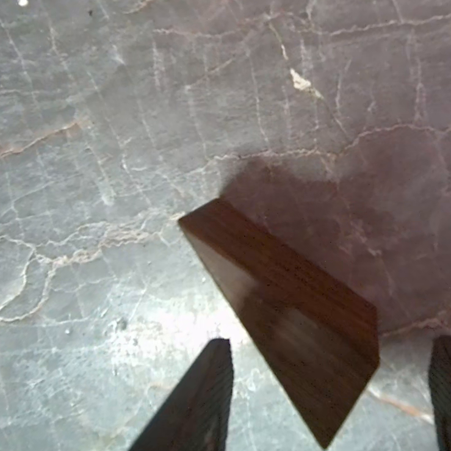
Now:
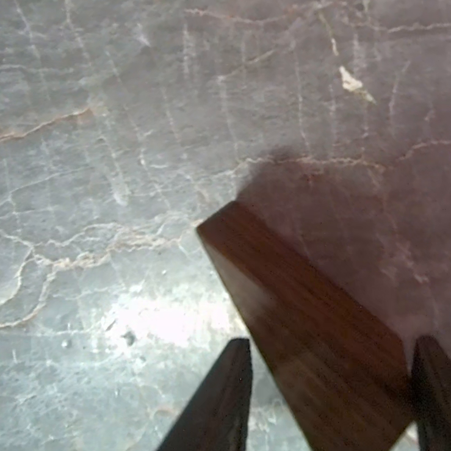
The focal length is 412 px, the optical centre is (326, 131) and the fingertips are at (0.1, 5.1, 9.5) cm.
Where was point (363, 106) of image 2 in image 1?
[313, 102]
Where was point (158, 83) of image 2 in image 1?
[134, 96]
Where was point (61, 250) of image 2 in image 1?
[59, 249]
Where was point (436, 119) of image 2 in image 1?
[378, 109]
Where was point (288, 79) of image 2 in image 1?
[246, 83]
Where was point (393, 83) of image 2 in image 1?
[338, 80]
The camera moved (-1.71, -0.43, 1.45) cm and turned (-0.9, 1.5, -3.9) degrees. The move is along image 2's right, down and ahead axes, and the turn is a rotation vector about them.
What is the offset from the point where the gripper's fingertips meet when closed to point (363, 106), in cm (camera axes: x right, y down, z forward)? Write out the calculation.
Same point in image 1: (313, 102)
Lens distortion: small
With the camera's turn undone = (313, 102) rotated by (0.9, -1.5, 3.9) degrees = (304, 94)
Shift in x = 304 - 363 = -59 px
Pixels from centre = 304 - 326 = -22 px
Depth = (focal length * move right - pixels from centre * move ahead) / shift = (412 * (-1.71) - (-22) * 1.45) / (-59) = (-704.52 - (-31.9)) / (-59) = -672.62 / (-59) = 11.4 cm
Right of the camera = (x - centre x) * depth / focal length = (363 - 326) * 11.4 / 412 = 1.0 cm
Down from the camera = (y - centre y) * depth / focal length = (106 - 131) * 11.4 / 412 = -0.7 cm
From the fingertips = (right, down, depth) - fingertips = (1.0, -0.7, 11.4) - (0.1, 5.1, 9.5) = (0.9, -5.8, 1.9) cm
Between the fingers? no
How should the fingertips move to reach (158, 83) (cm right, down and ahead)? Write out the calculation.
Same point in image 1: (134, 96)
Lens distortion: small
With the camera's turn undone = (134, 96) rotated by (0.9, -1.5, 3.9) degrees = (123, 75)
Shift in x = 123 - 158 = -35 px
Pixels from centre = 123 - 326 = -203 px
Depth = (focal length * move right - pixels from centre * move ahead) / shift = (412 * (-1.71) - (-203) * 1.45) / (-35) = (-704.52 - (-294.35)) / (-35) = -410.17 / (-35) = 11.7 cm
Right of the camera = (x - centre x) * depth / focal length = (158 - 326) * 11.7 / 412 = -4.8 cm
Down from the camera = (y - centre y) * depth / focal length = (83 - 131) * 11.7 / 412 = -1.4 cm
From the fingertips = (right, down, depth) - fingertips = (-4.8, -1.4, 11.7) - (0.1, 5.1, 9.5) = (-4.9, -6.5, 2.2) cm
Between the fingers? no
